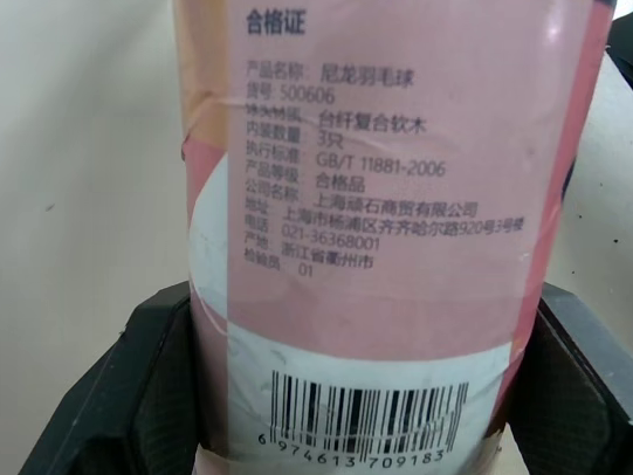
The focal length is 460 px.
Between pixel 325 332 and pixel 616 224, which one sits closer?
pixel 325 332

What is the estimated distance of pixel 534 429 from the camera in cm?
7.2

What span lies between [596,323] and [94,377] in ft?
0.239

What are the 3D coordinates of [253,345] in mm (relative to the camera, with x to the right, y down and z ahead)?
(-8, 14, 61)

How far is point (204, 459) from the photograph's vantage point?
0.080 m

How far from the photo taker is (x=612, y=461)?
57mm

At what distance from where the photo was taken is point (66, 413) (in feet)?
0.194

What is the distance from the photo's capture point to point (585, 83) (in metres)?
0.058

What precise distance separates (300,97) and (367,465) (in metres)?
0.049

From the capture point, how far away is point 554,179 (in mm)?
58

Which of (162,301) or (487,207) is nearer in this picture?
(487,207)

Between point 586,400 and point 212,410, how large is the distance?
54mm

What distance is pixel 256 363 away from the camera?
0.062 m

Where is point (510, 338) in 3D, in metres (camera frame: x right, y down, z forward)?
(0.027, 0.014, 0.063)

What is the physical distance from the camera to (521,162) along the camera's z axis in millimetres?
56

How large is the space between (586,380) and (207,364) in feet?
0.174

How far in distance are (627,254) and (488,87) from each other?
187 mm

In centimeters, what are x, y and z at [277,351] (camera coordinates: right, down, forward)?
(-0.5, 1.5, 6.0)

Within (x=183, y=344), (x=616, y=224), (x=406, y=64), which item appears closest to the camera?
(x=406, y=64)

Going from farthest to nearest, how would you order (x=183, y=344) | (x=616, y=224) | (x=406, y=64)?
1. (x=616, y=224)
2. (x=183, y=344)
3. (x=406, y=64)

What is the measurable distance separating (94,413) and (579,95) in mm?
74

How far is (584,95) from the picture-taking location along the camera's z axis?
0.191 ft
